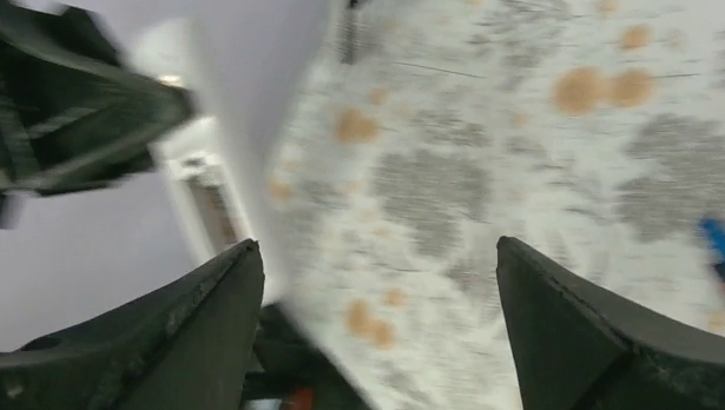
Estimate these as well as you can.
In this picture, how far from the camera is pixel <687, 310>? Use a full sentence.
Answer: Measured from the camera, pixel <687, 310> is 12.2 in away.
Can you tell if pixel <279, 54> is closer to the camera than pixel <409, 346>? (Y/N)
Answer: N
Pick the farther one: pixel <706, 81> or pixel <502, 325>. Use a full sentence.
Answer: Given pixel <706, 81> and pixel <502, 325>, the farther one from the lens is pixel <502, 325>.
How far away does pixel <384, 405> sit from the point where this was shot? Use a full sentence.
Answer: Along the camera's viewing axis, pixel <384, 405> is 19.1 in out.
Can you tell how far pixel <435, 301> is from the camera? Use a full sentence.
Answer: Pixel <435, 301> sits 18.1 in from the camera.
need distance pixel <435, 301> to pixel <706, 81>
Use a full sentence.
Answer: The distance from pixel <435, 301> to pixel <706, 81> is 10.6 in.
